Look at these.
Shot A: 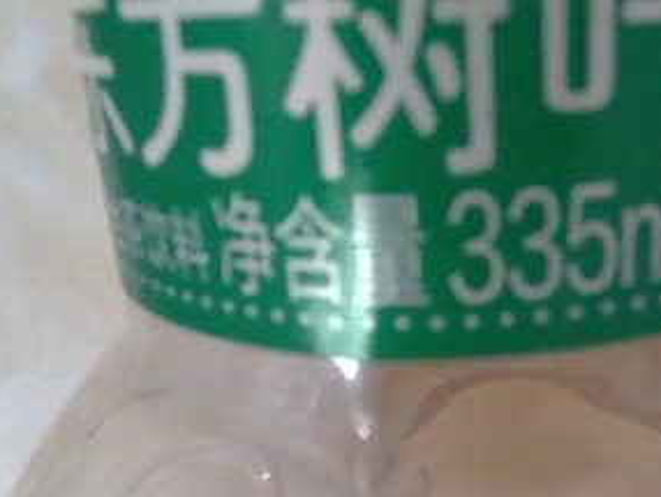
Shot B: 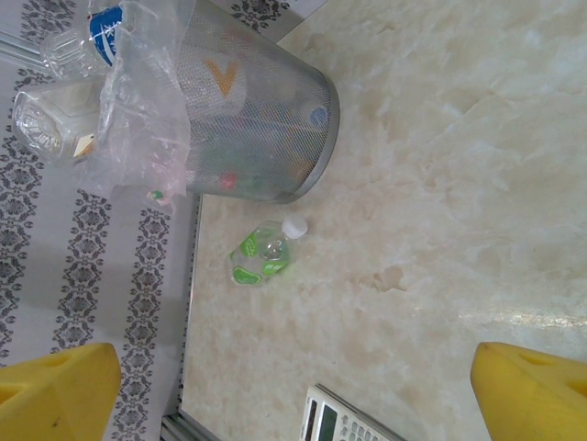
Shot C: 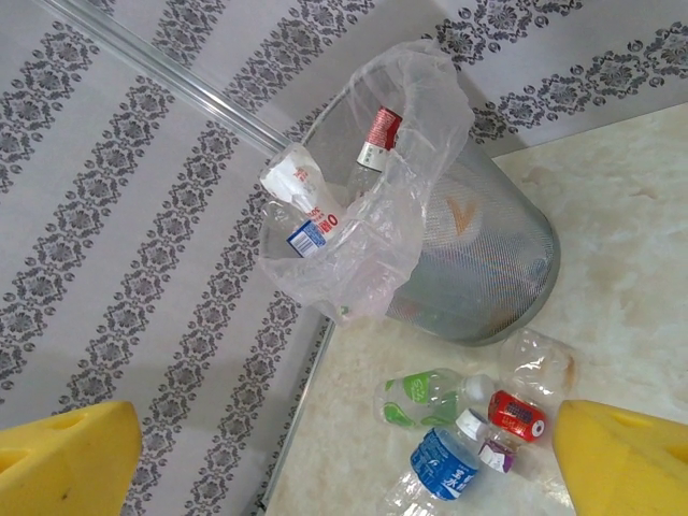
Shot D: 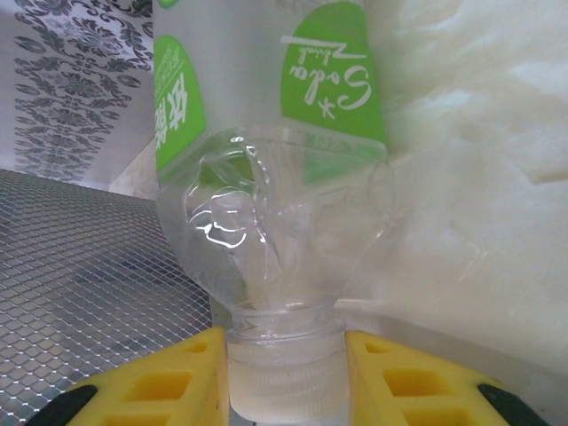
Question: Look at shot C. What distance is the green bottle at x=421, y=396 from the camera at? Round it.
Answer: The green bottle at x=421, y=396 sits about 20 inches away.

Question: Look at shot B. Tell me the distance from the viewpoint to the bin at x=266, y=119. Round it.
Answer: The bin at x=266, y=119 sits about 17 inches away.

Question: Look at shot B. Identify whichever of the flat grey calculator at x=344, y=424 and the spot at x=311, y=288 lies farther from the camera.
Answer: That would be the spot at x=311, y=288.

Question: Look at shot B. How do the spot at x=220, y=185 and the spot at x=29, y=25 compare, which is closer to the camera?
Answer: The spot at x=220, y=185 is nearer the lens.

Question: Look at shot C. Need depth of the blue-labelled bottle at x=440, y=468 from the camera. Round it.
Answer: That's 17 inches.

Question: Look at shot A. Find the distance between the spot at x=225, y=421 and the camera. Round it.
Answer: Roughly 4 inches from the viewpoint.

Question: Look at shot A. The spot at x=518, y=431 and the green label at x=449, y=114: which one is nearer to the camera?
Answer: It looks like the green label at x=449, y=114 is nearer.

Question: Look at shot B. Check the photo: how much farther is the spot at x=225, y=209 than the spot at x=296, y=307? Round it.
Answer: Estimated 9 inches.

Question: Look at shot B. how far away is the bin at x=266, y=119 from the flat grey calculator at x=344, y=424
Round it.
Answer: The distance is about 14 inches.

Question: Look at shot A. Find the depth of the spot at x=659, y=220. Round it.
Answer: I'd say 3 inches.

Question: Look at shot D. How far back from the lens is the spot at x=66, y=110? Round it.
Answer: 11 inches from the camera.

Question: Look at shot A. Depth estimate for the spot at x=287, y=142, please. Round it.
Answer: It's 3 inches away.

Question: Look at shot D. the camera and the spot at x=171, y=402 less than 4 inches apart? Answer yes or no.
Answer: Yes.

